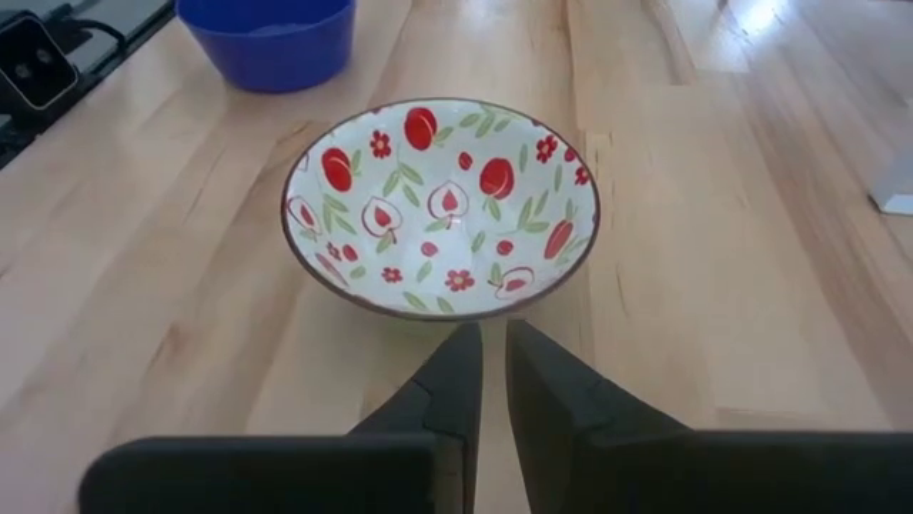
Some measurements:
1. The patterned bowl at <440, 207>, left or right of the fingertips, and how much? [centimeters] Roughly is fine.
For the patterned bowl at <440, 207>: 2 centimeters left.
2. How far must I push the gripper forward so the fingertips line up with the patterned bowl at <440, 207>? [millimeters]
That'd be 128 millimeters.
